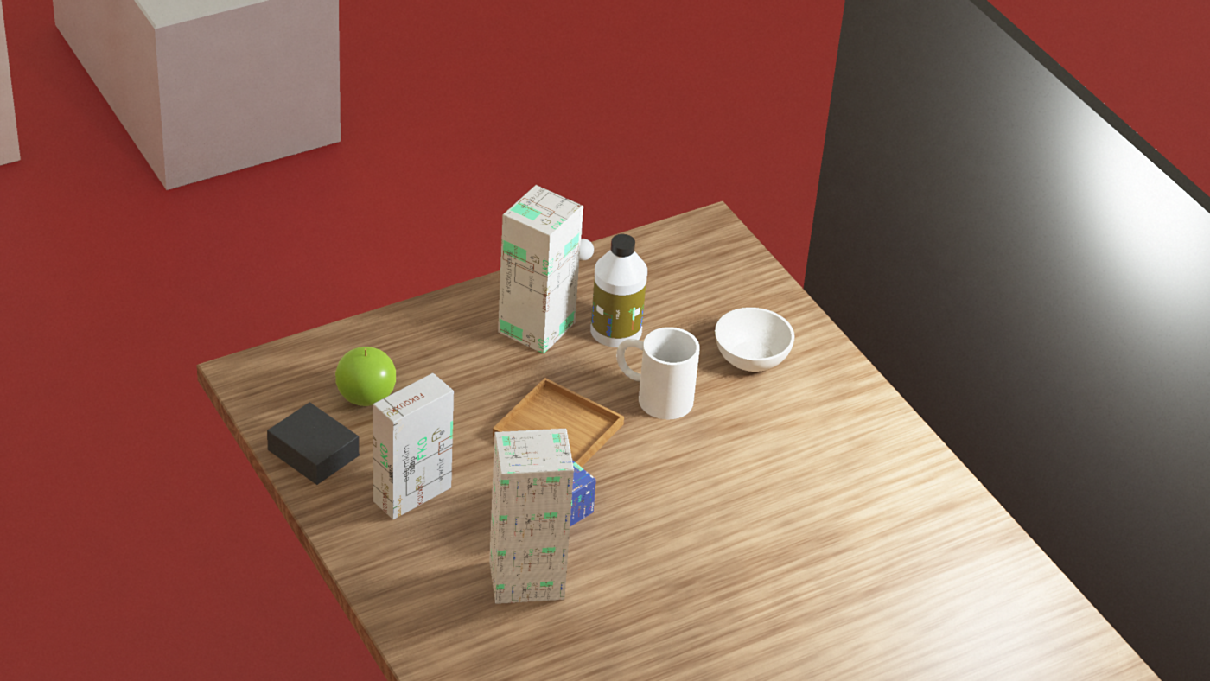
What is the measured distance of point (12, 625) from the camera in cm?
396.0

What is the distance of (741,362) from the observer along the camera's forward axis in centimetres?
313.9

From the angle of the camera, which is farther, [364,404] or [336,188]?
[336,188]

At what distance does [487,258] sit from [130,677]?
1163 mm

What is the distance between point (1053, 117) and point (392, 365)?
2.772 ft

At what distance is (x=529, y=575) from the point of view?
2.834 m

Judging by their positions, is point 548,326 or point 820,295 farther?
point 820,295

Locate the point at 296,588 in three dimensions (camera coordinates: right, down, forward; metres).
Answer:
(-0.494, 0.397, 4.054)

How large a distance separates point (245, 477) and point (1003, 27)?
5.655 ft

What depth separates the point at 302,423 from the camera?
3.011 meters

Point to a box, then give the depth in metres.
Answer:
(539, 268), 3.093 metres

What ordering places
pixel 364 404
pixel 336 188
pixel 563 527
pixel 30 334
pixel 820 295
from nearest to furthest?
pixel 563 527 → pixel 364 404 → pixel 820 295 → pixel 30 334 → pixel 336 188

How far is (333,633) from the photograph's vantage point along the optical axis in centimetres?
398.6

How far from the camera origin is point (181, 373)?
14.479 ft

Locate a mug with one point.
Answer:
[665,372]

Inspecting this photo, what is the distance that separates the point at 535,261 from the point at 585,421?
205mm

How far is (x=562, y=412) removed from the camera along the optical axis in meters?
3.096

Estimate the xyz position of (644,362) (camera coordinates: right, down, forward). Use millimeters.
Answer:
(48, 27, 3070)

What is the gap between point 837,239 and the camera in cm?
352.8
